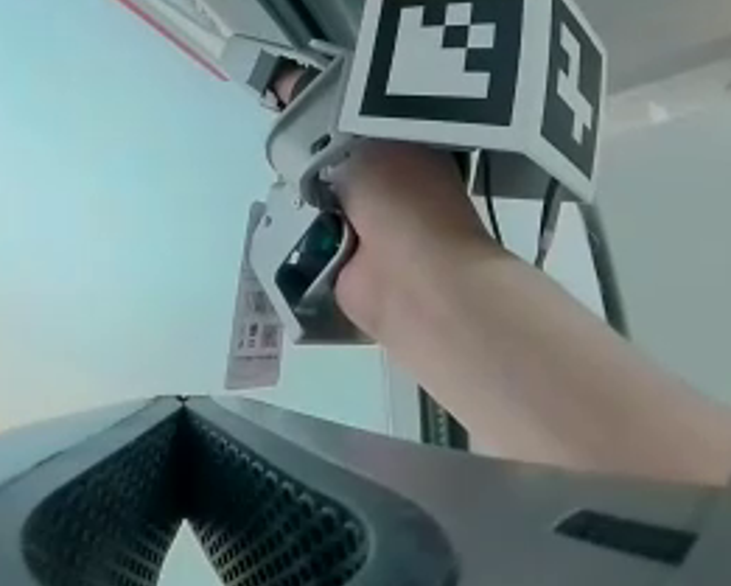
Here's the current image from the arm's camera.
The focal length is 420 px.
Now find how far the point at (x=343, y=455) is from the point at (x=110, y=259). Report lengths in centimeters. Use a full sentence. The estimated distance from the point at (x=343, y=455) to the point at (x=110, y=259) is 17.4 cm.
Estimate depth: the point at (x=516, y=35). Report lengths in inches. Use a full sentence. The range from the camera to the point at (x=516, y=35) is 4.8 in.
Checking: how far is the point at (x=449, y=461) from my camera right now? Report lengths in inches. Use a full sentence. The camera is separated from the point at (x=449, y=461) by 3.6 in.
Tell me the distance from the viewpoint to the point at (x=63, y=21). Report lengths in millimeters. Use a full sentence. The range from the camera to the point at (x=63, y=21) is 165 mm.
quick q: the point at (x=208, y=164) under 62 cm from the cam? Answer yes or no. yes
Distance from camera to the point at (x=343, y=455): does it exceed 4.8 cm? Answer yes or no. yes
